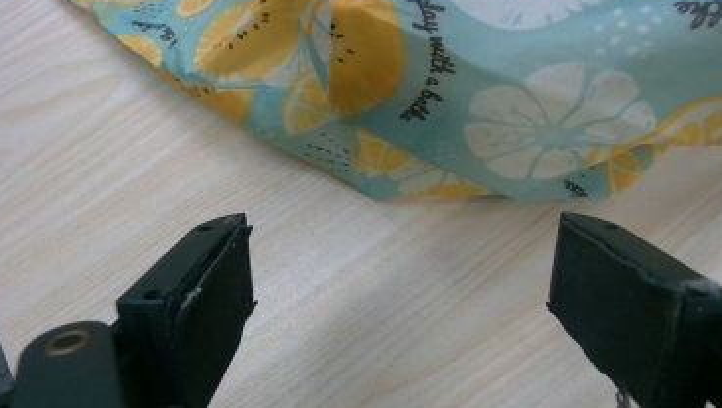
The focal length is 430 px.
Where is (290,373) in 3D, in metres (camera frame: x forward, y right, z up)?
(0.142, -0.023, -0.056)

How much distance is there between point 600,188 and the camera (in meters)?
0.145

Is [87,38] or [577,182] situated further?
[87,38]

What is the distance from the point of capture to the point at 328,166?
0.162 m

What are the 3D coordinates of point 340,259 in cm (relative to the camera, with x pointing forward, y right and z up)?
(15.4, -0.7, -2.0)

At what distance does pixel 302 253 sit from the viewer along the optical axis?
0.513ft

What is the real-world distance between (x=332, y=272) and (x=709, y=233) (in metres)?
0.131

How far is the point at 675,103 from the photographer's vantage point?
9.5 centimetres

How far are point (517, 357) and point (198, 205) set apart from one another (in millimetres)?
128

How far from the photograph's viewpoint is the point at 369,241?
155 millimetres

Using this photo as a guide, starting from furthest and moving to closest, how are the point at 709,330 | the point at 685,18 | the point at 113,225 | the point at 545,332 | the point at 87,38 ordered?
the point at 87,38
the point at 113,225
the point at 545,332
the point at 685,18
the point at 709,330

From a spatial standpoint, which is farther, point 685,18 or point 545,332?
point 545,332

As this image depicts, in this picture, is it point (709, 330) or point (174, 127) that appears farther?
point (174, 127)

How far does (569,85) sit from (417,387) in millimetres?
100

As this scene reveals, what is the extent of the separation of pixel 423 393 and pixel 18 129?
0.655ft

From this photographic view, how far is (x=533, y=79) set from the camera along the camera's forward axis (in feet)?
0.292

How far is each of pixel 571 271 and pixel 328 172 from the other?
3.90 inches

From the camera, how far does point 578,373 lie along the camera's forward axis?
133 mm

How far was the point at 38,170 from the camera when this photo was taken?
0.591 ft

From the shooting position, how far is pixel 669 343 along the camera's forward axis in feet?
0.205

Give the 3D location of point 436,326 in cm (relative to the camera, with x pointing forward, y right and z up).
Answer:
(14.2, 2.5, -4.1)

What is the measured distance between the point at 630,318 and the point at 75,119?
0.699ft

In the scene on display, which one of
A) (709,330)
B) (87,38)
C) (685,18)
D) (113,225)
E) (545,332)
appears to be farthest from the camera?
(87,38)
